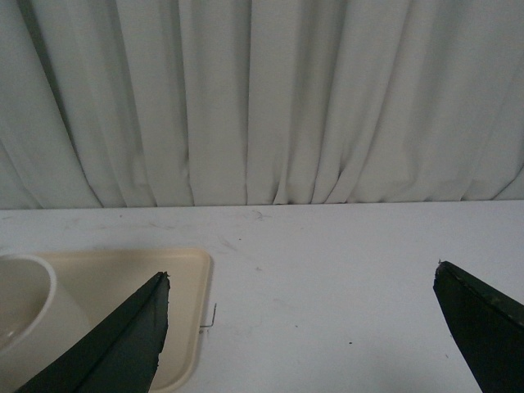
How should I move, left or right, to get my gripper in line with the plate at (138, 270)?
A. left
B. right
A
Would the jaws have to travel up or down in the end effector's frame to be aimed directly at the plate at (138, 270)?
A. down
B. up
A
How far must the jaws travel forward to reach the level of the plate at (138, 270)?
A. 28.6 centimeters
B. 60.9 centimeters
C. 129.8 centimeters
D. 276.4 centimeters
A
